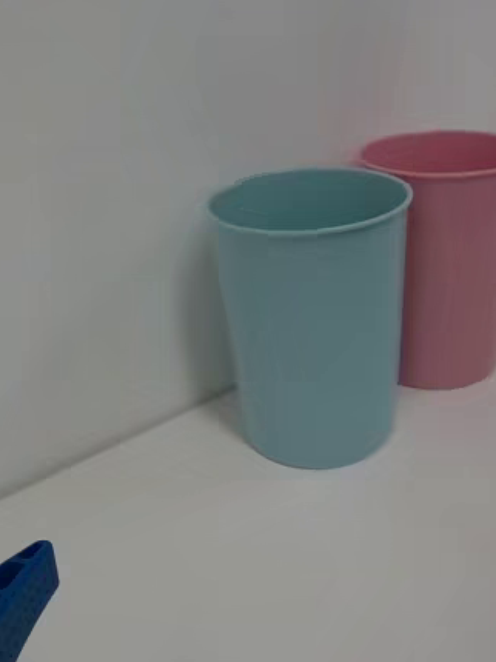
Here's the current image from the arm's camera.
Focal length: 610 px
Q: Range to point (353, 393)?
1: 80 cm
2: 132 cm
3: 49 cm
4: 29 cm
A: 3
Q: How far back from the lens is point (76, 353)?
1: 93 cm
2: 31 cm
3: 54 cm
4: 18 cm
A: 3
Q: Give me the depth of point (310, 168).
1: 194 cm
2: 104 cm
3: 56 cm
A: 3
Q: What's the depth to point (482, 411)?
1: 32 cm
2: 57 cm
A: 2
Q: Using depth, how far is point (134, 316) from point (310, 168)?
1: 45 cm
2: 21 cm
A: 2
